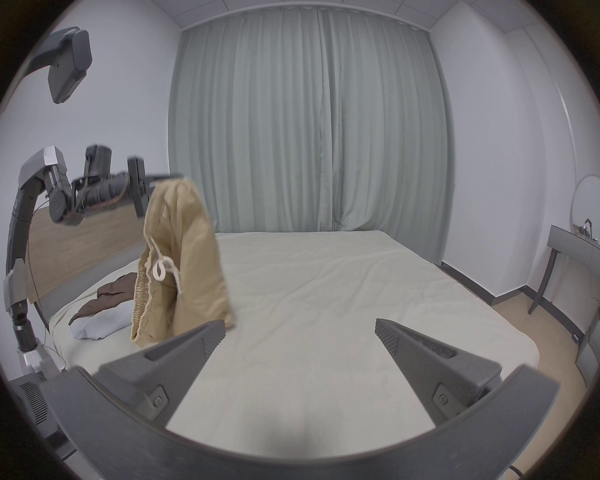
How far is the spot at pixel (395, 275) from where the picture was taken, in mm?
~677 mm.

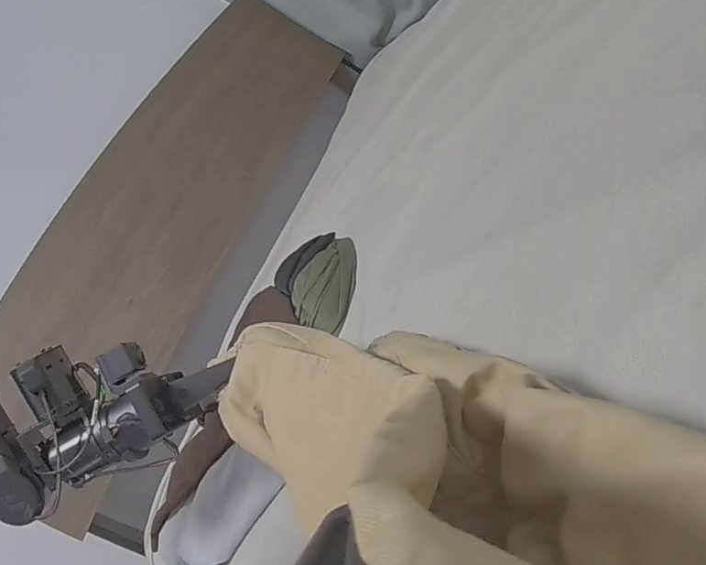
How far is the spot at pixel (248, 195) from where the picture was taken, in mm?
~1197 mm.

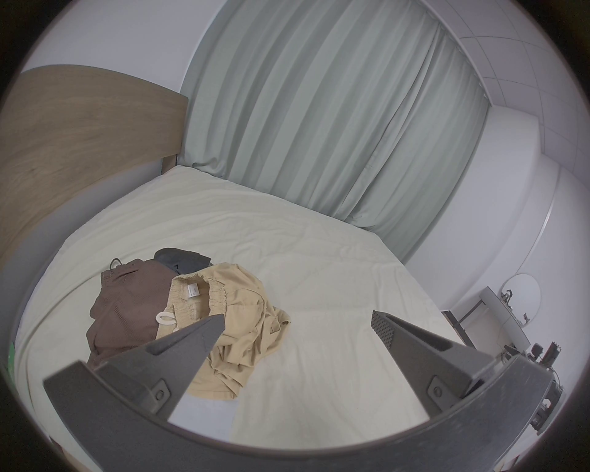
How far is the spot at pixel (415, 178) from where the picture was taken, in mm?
~1308 mm.

